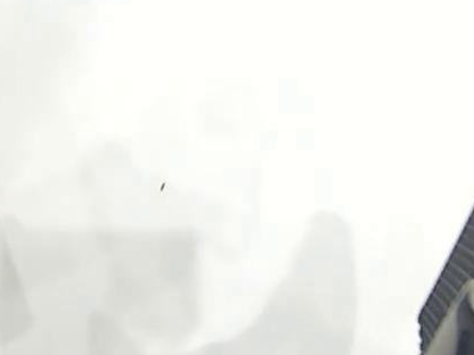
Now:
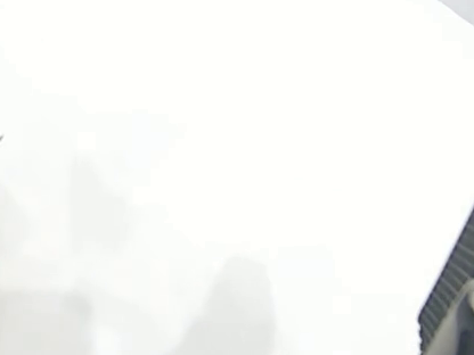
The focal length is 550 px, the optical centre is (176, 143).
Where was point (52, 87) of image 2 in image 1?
[218, 113]
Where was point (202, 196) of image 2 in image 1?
[405, 252]
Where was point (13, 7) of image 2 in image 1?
[166, 14]
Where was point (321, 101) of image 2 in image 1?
out of view
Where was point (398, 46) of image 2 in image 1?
out of view
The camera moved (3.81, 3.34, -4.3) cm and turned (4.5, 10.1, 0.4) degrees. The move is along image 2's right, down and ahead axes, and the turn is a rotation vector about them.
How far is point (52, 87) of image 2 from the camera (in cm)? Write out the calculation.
Match in image 1: (218, 113)
Lens distortion: small
Without the rotation = (218, 113) rotated by (-4.5, -10.1, -0.4) degrees = (121, 156)
Parallax in x = 121 − 52 = 69 px
Pixels from centre = 121 − 176 = -55 px
Depth = (focal length × move right − pixels from centre × move ahead) / parallax = (550 × 3.81 − (-55) × (-4.3)) / 69 = (2095.5 − 236.5) / 69 = 1859 / 69 = 26.9 cm
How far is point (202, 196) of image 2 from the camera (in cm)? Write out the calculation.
Match in image 1: (405, 252)
Lens distortion: small
Without the rotation = (405, 252) rotated by (-4.5, -10.1, -0.4) degrees = (302, 289)
Parallax in x = 302 − 202 = 100 px
Pixels from centre = 302 − 176 = 126 px
Depth = (focal length × move right − pixels from centre × move ahead) / parallax = (550 × 3.81 − 126 × (-4.3)) / 100 = (2095.5 − (-541.8)) / 100 = 2637.3 / 100 = 26.4 cm
